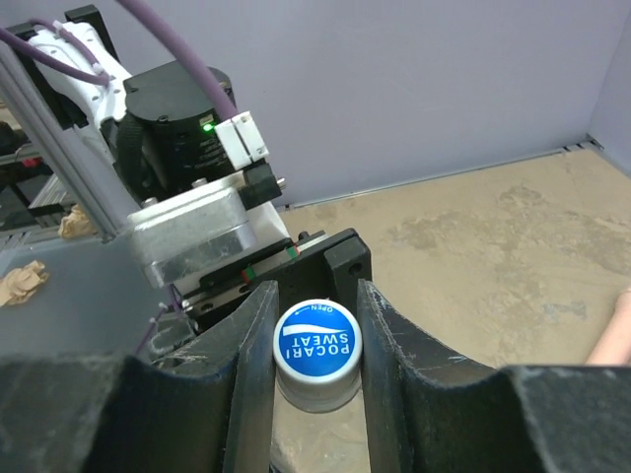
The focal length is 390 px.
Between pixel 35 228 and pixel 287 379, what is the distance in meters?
1.039

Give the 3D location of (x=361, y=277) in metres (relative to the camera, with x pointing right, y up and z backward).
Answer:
(0.019, -0.017, -0.194)

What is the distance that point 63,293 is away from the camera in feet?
2.294

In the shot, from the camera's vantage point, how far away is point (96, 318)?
2.102 feet

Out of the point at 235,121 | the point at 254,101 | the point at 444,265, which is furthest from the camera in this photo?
the point at 254,101

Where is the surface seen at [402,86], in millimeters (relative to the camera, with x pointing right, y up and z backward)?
(145, 285, -704)

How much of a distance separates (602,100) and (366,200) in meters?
0.517

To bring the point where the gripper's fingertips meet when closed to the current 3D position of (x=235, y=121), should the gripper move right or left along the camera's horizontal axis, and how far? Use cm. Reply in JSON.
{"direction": "left", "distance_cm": 3.1}

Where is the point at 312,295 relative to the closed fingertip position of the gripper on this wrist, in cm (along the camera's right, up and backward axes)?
(-0.5, -1.1, -6.1)

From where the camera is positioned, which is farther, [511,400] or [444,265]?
[444,265]

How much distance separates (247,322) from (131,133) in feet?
0.459

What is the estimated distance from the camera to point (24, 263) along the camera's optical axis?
0.781m

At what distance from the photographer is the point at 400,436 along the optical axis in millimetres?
67

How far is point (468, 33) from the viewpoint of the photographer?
65.7 cm

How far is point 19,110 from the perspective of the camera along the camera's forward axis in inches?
24.05

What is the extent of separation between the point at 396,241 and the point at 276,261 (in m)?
0.504

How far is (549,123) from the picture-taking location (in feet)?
2.637

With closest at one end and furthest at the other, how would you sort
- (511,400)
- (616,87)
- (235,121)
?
1. (511,400)
2. (235,121)
3. (616,87)

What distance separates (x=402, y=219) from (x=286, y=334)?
615mm

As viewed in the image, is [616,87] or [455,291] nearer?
[455,291]

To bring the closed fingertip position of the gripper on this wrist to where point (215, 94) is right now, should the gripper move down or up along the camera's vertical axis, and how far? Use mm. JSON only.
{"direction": "up", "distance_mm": 74}

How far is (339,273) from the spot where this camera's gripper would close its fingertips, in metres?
0.039

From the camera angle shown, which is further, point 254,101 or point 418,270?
point 254,101

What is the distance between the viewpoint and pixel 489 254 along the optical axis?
617 millimetres

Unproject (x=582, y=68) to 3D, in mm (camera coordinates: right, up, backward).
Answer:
(495, 333, -733)

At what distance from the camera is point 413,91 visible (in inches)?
28.05

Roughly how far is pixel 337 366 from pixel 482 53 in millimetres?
736
